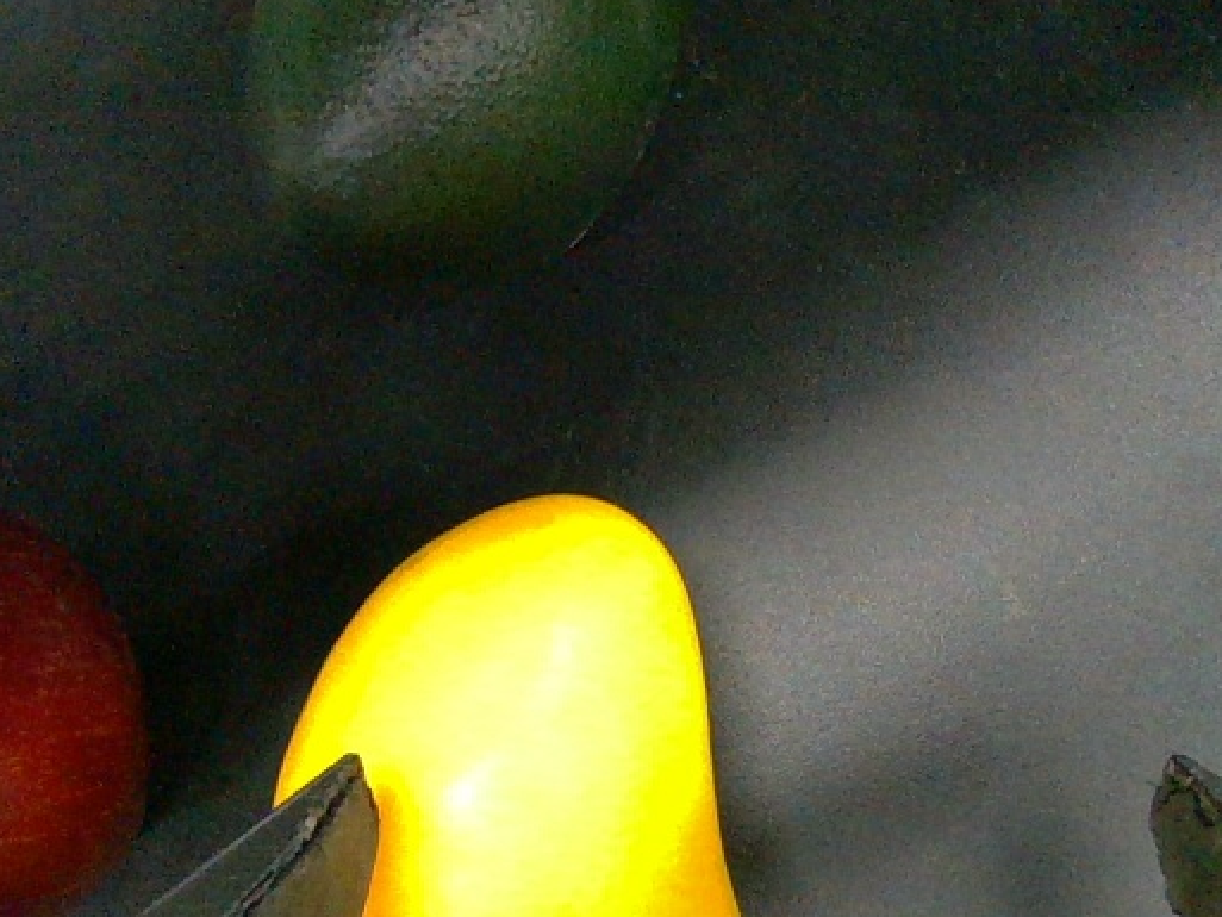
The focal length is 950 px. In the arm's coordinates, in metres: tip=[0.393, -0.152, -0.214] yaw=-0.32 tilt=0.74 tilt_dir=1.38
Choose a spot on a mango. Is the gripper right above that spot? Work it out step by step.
Mango: pixel (534, 822)
Going straight down, the gripper lands at: (750, 778)
Error right in the picture ≈ -0.022 m
Error up in the picture ≈ -0.004 m
Picture right, in the arm's axes = (cos(yaw), sin(yaw)) = (cos(-0.32), sin(-0.32)) = (0.949, -0.315)
Picture up, in the arm's axes = (-sin(yaw), cos(yaw)) = (0.315, 0.949)
Move = error right × picture right + error up × picture up = -0.022 × (0.949, -0.315) + (-0.004) × (0.315, 0.949) = (-0.022, 0.003) m
Target = tip + move = (0.393, -0.152) + (-0.022, 0.003) = (0.371, -0.149) m
Length of the move = √((-0.022)² + 0.003²) = 0.022 m
Lined up (within 0.02 m)? 0.022 ≥ 0.02, so no
